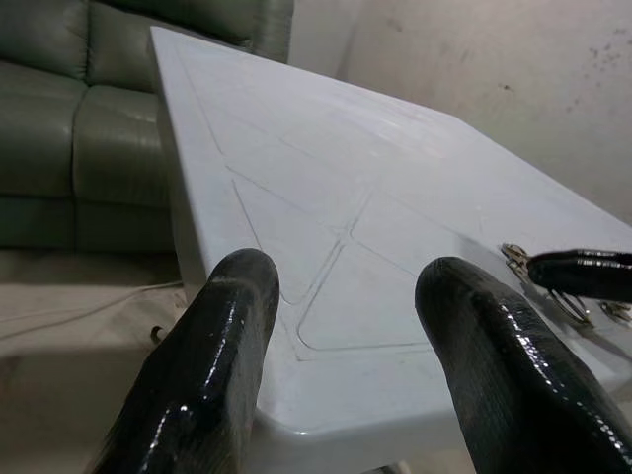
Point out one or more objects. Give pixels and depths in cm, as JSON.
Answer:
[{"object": "keys", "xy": [554, 296], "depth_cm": 30.3}]

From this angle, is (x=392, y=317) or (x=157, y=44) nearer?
(x=392, y=317)

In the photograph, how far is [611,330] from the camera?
11.46 inches

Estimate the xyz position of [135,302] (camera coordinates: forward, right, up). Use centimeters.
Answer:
(105.7, -49.1, -17.7)

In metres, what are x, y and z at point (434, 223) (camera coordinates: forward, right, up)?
(0.352, 0.098, 0.011)

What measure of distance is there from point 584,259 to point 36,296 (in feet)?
3.666

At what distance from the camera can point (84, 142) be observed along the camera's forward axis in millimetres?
882

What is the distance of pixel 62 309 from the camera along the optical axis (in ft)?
3.147

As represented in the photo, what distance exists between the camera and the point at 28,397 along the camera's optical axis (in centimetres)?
81.8

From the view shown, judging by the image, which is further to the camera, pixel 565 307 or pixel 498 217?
pixel 498 217

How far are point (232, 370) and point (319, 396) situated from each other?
9.9 centimetres

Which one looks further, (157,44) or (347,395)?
(157,44)

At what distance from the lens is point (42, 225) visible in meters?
0.980

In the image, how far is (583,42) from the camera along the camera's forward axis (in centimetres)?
96.6

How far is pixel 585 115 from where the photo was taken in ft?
3.127

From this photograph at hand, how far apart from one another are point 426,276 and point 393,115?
0.687m

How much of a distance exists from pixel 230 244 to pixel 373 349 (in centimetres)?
9.6

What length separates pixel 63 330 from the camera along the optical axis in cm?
92.0
